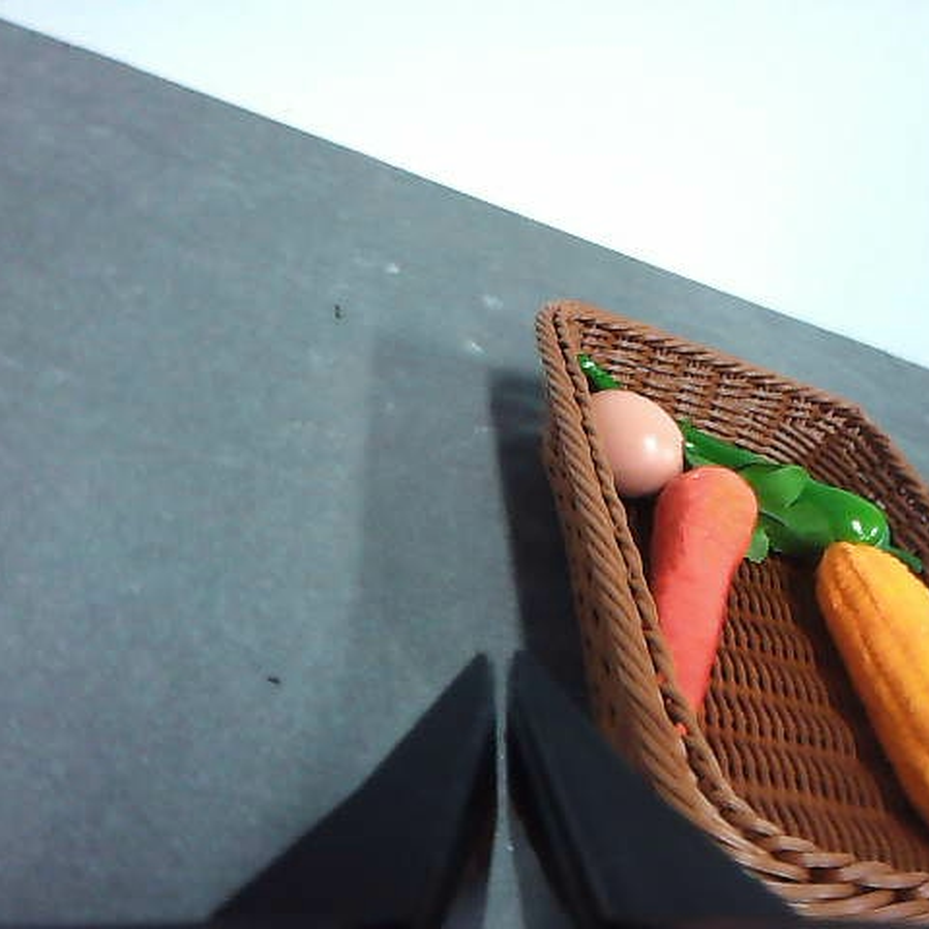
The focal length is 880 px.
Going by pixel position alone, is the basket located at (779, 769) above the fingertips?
no
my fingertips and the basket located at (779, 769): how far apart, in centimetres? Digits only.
20.5
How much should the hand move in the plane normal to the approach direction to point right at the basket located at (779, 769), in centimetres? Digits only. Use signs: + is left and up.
[-9.1, -12.6]
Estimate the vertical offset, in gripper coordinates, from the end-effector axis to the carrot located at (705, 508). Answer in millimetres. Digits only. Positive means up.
-63
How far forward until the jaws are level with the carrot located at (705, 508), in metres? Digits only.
0.206
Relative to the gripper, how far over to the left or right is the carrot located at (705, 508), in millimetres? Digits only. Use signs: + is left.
-77
